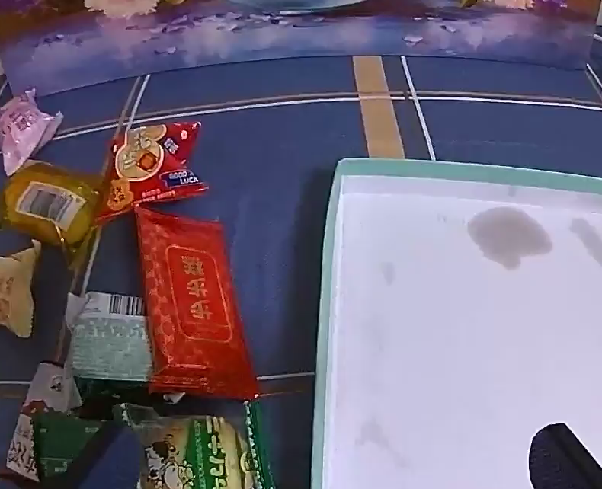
Point (305, 72) vs the green-wrapped cookie at (194, 471): how much deeper into the scene is the first in inches? A rough figure will do. Number only. -> 8
Find the depth of the red flat packet at (190, 303). (in inches) A rough figure will do. Number only. -> 10
Please tell me the depth of point (296, 333) as seen from the camera. (in inches) A rough figure will do. Number only. -> 10
distance from camera to point (20, 206) in inches? A rough figure will do. Number only. -> 11
What distance separates the green-wrapped cookie at (194, 471) from the red flat packet at (190, 303) in inches? A rough figure will do. Number only. -> 4
